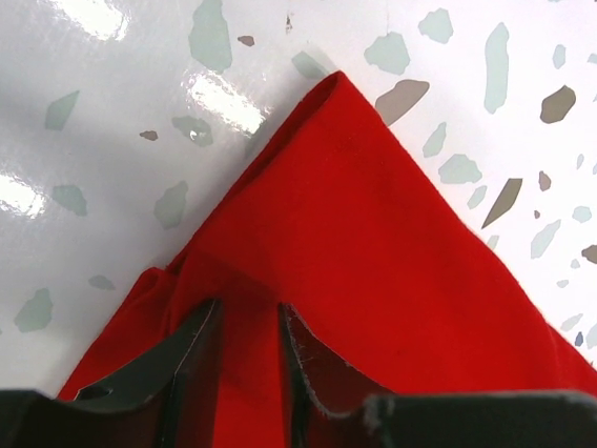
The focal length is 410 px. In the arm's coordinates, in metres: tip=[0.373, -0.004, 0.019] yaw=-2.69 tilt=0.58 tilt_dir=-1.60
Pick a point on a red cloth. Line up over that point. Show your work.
Red cloth: at (333, 227)
Spot straight below the gripper: (242, 297)
Gap right in the image ≈ 0.035 m
Gap up in the image ≈ 0.025 m
Image right, in the arm's axes = (cos(yaw), sin(yaw)) = (cos(-2.69), sin(-2.69)) = (-0.900, -0.436)
Image up, in the arm's axes = (-sin(yaw), cos(yaw)) = (0.436, -0.900)
Move = gap right × image right + gap up × image up = 0.035 × (-0.900, -0.436) + 0.025 × (0.436, -0.900) = (-0.021, -0.038) m
Target = tip + move = (0.373, -0.004) + (-0.021, -0.038) = (0.352, -0.042) m
Length of the move = √((-0.021)² + (-0.038)²) = 0.043 m
Lined up before moving (within 0.02 m)? 0.043 ≥ 0.02, so no
